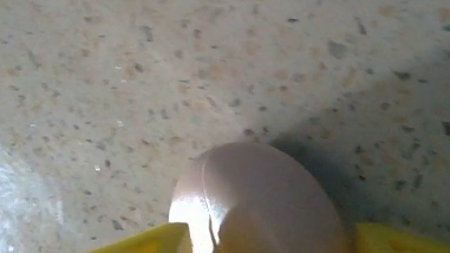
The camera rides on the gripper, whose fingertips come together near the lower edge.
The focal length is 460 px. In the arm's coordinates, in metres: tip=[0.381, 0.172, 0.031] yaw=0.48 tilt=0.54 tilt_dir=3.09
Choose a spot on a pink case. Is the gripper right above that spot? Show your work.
Pink case: at (263, 246)
Going straight down, the gripper lands at: (272, 245)
Gap right in the picture ~ 0.002 m
Gap up in the picture ~ 0.004 m
Picture right, in the arm's axes = (cos(yaw), sin(yaw)) = (cos(0.48), sin(0.48)) = (0.887, 0.462)
Picture up, in the arm's axes = (-sin(yaw), cos(yaw)) = (-0.462, 0.887)
Move = gap right * picture right + gap up * picture up = 0.002 * (0.887, 0.462) + 0.004 * (-0.462, 0.887) = (0.000, 0.004) m
Goal = tip + move = (0.381, 0.172) + (0.000, 0.004) = (0.381, 0.176) m
Length of the move = sqrt(0.000**2 + 0.004**2) = 0.004 m
Lined up (within 0.02 m)? 0.004 < 0.02, so yes
